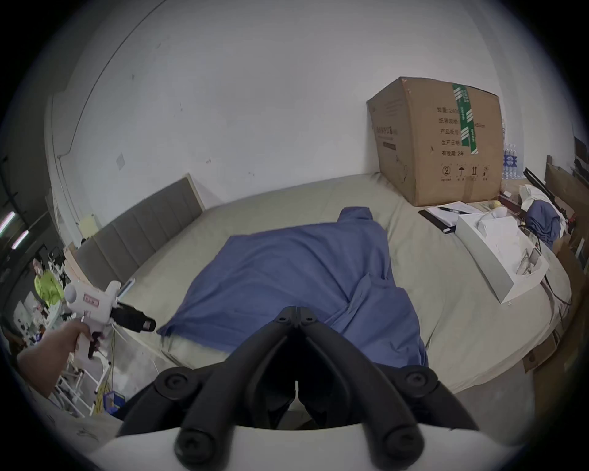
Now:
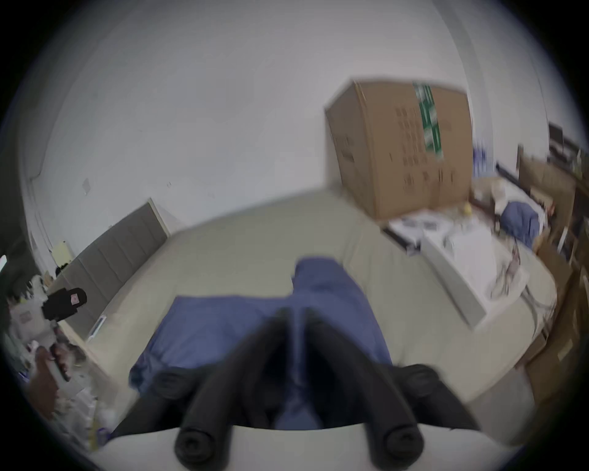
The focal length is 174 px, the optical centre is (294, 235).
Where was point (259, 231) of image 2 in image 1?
[300, 209]
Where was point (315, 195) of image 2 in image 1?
[354, 181]
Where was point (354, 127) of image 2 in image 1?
[398, 117]
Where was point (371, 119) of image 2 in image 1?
[415, 111]
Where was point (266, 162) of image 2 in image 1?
[308, 145]
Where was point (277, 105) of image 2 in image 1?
[321, 92]
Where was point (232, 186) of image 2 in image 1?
[273, 166]
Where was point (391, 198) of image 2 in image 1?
[430, 186]
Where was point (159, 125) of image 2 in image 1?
[201, 104]
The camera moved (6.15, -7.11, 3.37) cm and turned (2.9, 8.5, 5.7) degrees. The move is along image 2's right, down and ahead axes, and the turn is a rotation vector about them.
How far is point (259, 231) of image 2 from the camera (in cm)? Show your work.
Match in image 1: (300, 209)
Lens distortion: small
Without the rotation = (300, 209) rotated by (-2.9, -8.5, -5.7) degrees = (272, 219)
Shift in x = 272 − 259 = 13 px
Pixels from centre = 272 − 294 = -22 px
Depth = (focal length × move right − pixels from centre × move ahead) ÷ shift = (174 × 6.15 − (-22) × 3.37) ÷ 13 = (1070.1 − (-74.14)) ÷ 13 = 1144.24 ÷ 13 = 88.0 cm
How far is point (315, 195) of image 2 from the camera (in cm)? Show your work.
Match in image 1: (354, 181)
Lens distortion: small
Without the rotation = (354, 181) rotated by (-2.9, -8.5, -5.7) degrees = (321, 188)
Shift in y = 188 − 195 = -7 px, too small to triangulate
Depth by eye ≈ 117.3 cm
